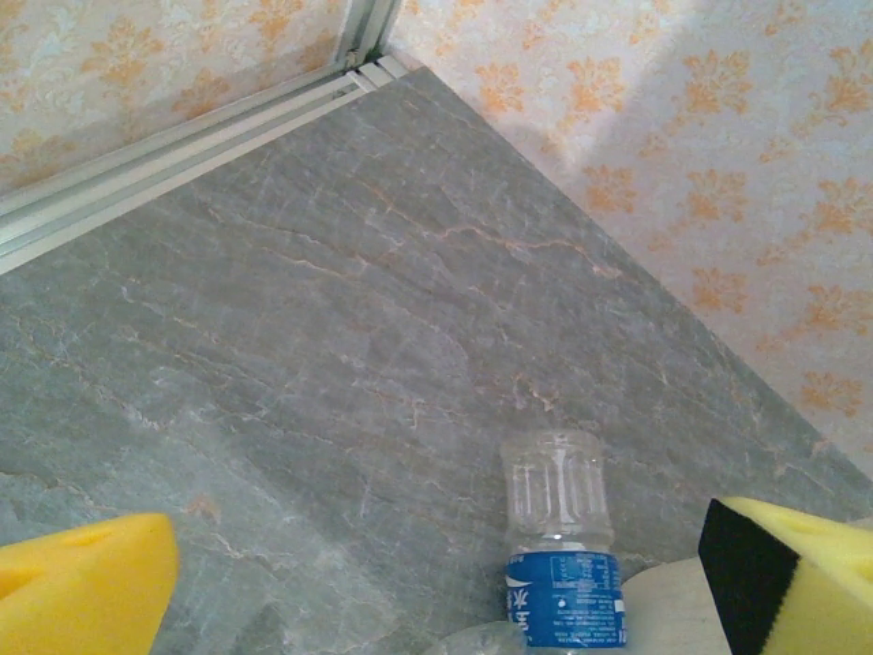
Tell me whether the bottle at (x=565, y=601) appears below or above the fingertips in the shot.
The bottle at (x=565, y=601) appears below the fingertips in the shot.

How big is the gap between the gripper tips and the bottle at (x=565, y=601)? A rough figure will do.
My estimate: 9 in.

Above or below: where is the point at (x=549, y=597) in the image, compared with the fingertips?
In the image, the point at (x=549, y=597) is below the fingertips.

